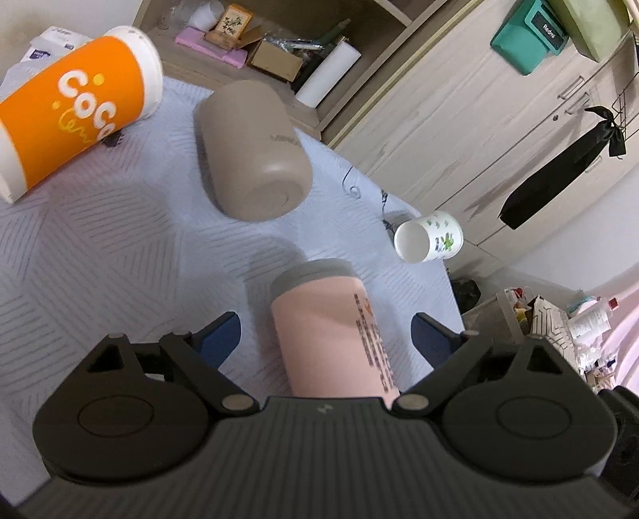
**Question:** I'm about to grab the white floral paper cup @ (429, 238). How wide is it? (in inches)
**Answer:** I'd put it at 2.1 in.

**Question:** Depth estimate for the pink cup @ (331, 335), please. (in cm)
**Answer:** 15.0 cm.

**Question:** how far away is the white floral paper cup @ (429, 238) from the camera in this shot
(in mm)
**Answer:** About 336 mm from the camera.

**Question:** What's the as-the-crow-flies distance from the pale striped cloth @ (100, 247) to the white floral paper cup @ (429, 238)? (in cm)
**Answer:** About 32.4 cm, straight-line.

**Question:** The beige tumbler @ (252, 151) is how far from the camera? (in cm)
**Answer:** It's 18.6 cm away.

